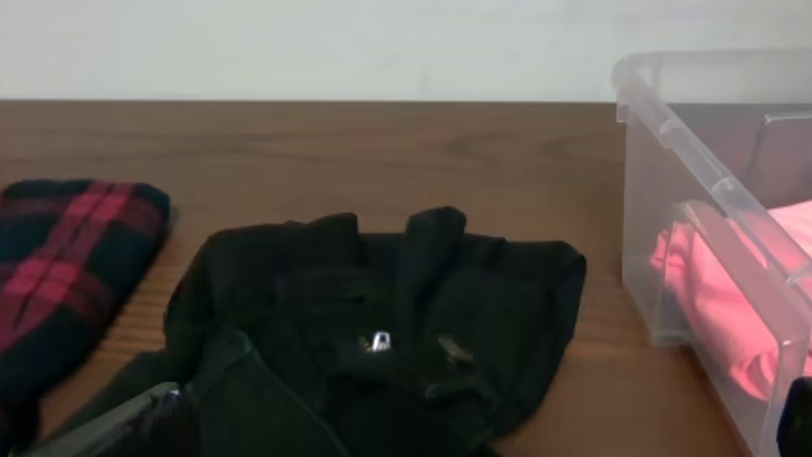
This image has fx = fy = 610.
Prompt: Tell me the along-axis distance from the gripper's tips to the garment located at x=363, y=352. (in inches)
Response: 4.6in more.

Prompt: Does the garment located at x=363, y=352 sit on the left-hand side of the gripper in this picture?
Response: Yes.

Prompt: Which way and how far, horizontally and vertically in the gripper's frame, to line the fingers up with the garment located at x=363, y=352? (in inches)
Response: Move the gripper 1.7in left and 3.4in down.

